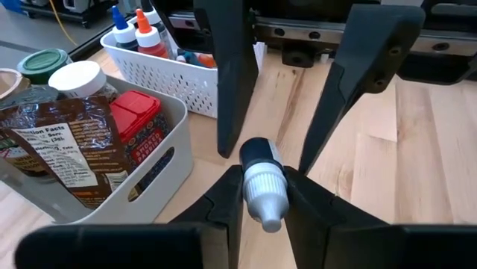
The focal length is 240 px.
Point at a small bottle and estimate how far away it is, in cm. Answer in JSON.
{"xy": [123, 31], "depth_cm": 29.9}
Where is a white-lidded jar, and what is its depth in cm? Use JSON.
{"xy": [78, 79], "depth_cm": 21.2}
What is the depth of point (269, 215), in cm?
8.1
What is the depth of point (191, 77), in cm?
27.7
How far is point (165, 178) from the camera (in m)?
0.224
